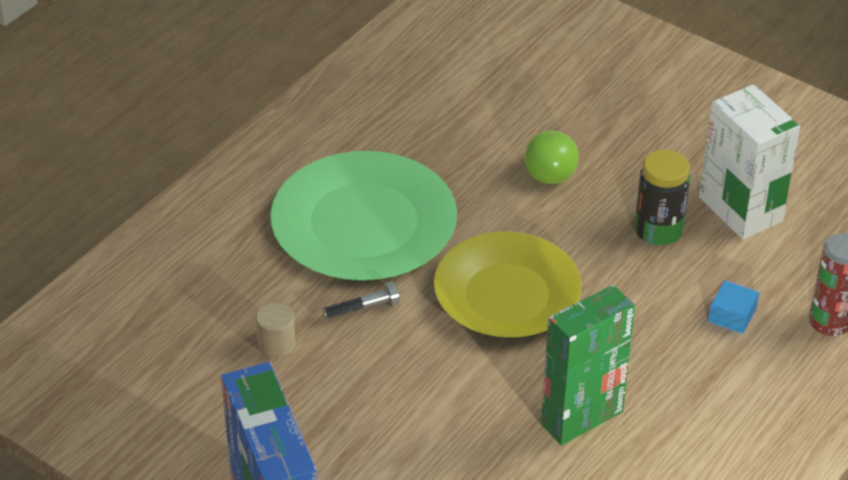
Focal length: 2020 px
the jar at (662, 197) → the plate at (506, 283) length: 0.22 meters
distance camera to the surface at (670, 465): 2.35 meters
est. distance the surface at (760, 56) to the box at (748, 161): 1.48 meters
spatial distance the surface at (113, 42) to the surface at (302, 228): 1.50 meters
